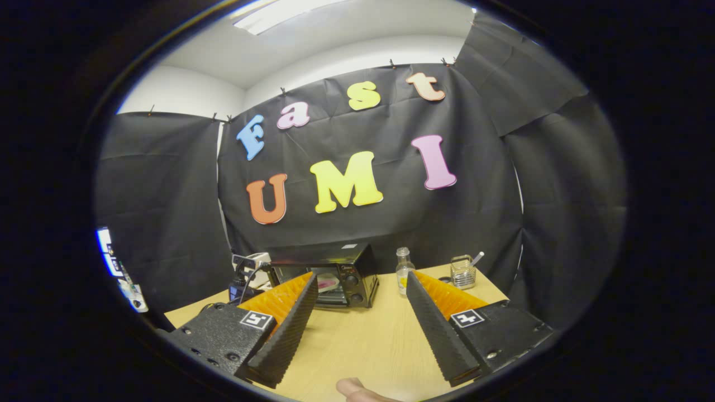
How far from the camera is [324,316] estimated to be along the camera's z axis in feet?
1.54

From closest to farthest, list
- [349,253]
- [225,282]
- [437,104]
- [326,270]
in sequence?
[349,253], [326,270], [437,104], [225,282]

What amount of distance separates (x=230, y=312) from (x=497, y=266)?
108.9 centimetres

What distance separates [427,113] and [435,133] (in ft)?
0.50

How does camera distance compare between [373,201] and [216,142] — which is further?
[216,142]

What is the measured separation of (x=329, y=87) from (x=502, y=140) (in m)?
1.10

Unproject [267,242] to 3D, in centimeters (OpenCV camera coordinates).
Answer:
(-57.1, 27.2, 100.3)

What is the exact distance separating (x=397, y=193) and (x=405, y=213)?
114 mm

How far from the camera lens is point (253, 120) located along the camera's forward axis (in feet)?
3.34

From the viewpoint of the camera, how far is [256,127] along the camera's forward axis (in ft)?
3.31

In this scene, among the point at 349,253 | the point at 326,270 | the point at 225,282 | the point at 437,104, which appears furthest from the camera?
the point at 225,282

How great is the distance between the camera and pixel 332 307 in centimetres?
52.6

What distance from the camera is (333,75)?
107.3 centimetres

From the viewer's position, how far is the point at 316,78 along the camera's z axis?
3.769 feet

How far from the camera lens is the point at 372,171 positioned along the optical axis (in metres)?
0.87

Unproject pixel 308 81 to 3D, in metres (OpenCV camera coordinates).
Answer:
(-0.438, -1.186, 1.156)

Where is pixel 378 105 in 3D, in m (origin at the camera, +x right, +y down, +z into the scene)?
(0.106, -0.626, 0.874)

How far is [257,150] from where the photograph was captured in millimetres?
1004

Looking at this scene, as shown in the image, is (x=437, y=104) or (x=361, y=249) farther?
(x=437, y=104)

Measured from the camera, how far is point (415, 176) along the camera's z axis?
82.1cm

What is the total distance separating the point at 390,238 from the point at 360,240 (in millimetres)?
149

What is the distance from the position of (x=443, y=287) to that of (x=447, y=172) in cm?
80.4

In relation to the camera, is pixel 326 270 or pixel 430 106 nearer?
pixel 326 270
